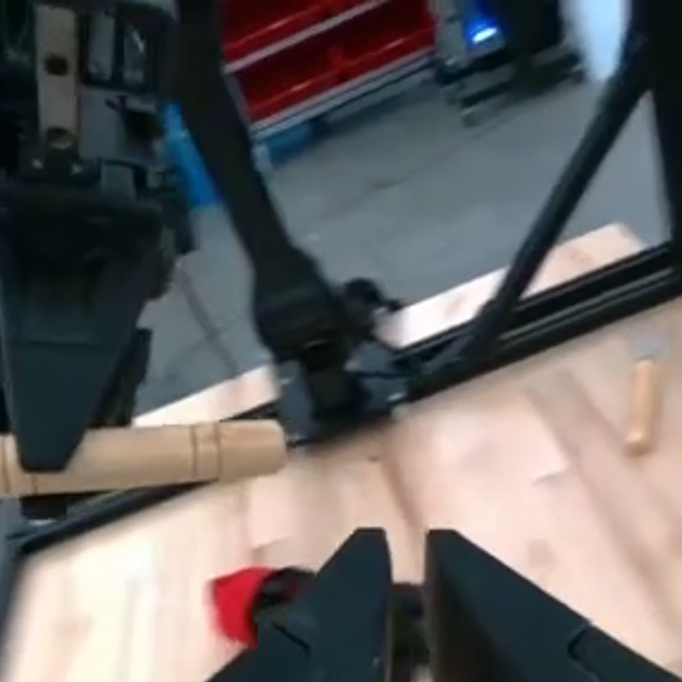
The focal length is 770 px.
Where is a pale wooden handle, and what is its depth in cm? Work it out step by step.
Position in the image: (139, 456)
Edge pixels: (108, 429), (112, 491)
Size in the image = sqrt((112 - 108)^2 + (491 - 429)^2) = 62 px
Physical size ≈ 1.6 cm
Distance from the camera = focal length * physical size / size in the image = 770 * 1.6 / 62 = 19.9 cm
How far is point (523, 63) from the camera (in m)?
3.940
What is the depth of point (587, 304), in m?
0.755
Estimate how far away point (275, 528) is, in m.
0.690
